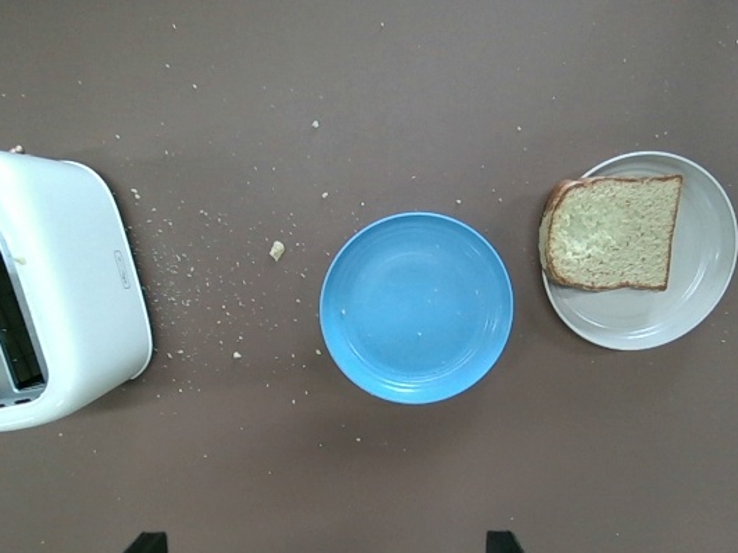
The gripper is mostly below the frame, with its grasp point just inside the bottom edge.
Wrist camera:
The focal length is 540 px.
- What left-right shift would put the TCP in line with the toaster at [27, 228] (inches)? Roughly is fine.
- 10 inches left
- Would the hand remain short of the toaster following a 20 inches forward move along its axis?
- no
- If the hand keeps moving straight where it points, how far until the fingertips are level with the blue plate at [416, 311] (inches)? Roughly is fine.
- around 16 inches
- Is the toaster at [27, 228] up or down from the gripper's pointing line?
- up
